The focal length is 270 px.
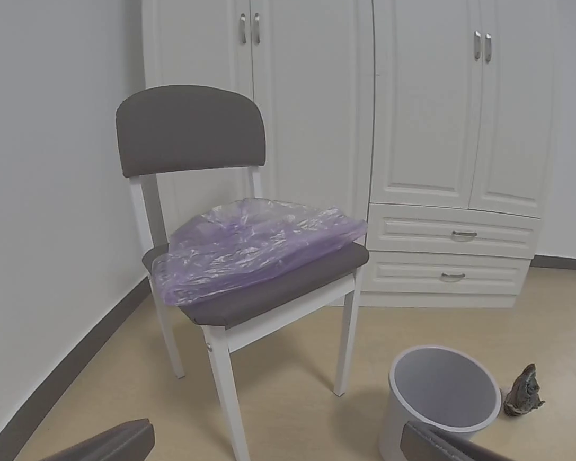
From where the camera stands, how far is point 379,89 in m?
0.877

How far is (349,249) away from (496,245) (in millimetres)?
869

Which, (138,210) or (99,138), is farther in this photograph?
(99,138)

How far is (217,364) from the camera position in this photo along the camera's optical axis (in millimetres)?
371

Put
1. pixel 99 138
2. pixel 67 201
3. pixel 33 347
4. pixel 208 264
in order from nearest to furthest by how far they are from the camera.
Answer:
pixel 208 264, pixel 33 347, pixel 67 201, pixel 99 138

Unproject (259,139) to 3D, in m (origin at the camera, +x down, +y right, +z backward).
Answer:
(-0.252, -0.077, -0.758)

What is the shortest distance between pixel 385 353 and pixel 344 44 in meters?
1.035

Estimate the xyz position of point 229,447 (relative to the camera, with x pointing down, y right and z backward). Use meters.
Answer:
(0.507, -0.138, -0.510)

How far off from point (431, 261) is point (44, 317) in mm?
1394

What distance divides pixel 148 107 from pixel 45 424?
35.85 inches

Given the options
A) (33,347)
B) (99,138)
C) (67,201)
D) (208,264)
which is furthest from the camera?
(99,138)

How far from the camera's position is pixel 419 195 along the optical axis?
3.171 ft

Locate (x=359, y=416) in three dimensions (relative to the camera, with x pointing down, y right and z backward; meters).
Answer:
(0.475, 0.196, -0.599)

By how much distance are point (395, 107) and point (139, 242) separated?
3.947 ft

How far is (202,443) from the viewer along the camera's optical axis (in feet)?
1.690

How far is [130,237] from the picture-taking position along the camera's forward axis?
1.147 metres

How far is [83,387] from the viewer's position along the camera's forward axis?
64.8 centimetres

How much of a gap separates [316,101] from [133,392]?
109.5 centimetres

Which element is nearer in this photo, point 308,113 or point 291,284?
point 291,284

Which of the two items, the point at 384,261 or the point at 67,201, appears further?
the point at 384,261

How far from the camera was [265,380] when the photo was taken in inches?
28.87

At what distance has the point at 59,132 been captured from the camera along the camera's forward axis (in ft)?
2.439

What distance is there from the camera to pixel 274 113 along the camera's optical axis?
92.4cm
